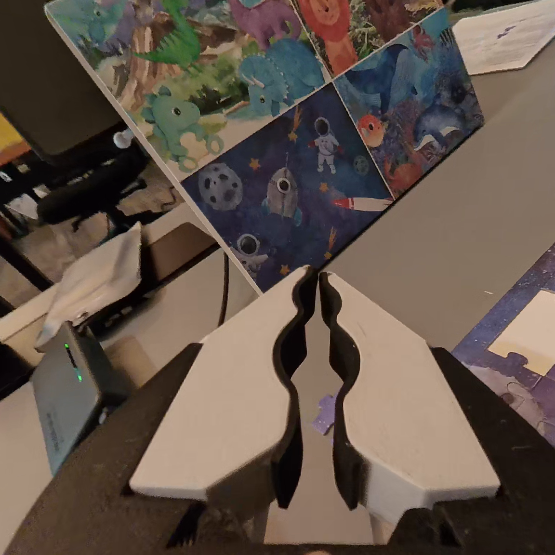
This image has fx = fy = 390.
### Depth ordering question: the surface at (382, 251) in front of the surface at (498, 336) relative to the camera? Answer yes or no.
no

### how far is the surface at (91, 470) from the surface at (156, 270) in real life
0.389 meters

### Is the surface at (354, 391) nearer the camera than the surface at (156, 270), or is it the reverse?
the surface at (354, 391)

